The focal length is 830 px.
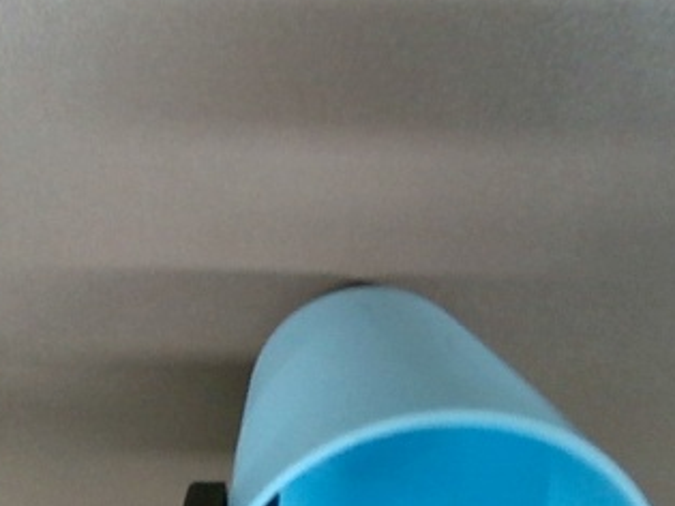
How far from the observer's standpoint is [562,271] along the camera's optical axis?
0.701ft

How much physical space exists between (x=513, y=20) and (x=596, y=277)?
0.224 feet

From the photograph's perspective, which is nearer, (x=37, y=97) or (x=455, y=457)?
(x=37, y=97)

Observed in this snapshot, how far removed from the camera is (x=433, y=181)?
20.3 cm

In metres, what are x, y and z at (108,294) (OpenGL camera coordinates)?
(-0.057, -0.010, -0.204)

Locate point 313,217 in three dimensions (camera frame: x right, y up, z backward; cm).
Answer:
(-0.6, 0.9, -20.3)

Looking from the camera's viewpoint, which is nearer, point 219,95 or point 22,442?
point 219,95

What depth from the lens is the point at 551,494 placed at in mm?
175

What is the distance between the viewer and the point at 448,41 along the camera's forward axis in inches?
7.61

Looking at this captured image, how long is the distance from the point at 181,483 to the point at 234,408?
0.027 meters

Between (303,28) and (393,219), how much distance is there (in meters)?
0.051

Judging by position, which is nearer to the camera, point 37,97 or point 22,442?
point 37,97

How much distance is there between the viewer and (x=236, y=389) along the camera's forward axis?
8.49 inches

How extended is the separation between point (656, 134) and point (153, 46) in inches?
4.79

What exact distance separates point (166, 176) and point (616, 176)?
0.359 feet

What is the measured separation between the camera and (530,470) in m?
0.185

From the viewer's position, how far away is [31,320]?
0.205m

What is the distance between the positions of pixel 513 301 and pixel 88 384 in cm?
11.1

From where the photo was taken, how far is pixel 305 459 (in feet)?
0.413

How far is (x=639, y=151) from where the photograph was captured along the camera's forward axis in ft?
0.675

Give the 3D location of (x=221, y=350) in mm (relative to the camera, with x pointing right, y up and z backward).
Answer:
(-30, -25, -212)
